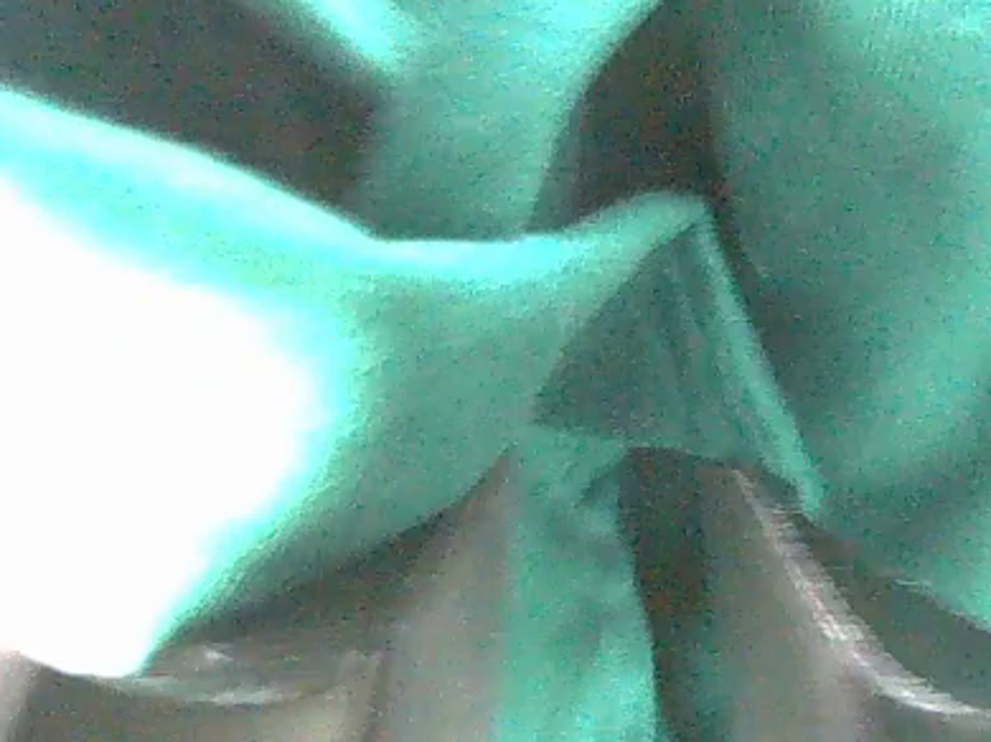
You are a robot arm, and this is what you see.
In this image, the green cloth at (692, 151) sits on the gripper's right.
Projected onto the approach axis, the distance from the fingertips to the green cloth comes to 1.9 centimeters.
